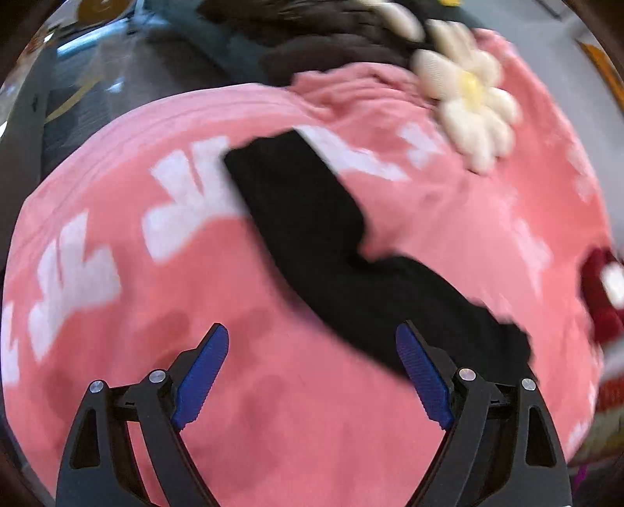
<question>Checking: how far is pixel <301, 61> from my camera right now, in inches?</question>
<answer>13.2 inches</answer>
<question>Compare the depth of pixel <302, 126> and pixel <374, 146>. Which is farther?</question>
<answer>pixel <374, 146></answer>
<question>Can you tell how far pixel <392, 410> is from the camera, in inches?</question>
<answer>5.9 inches</answer>
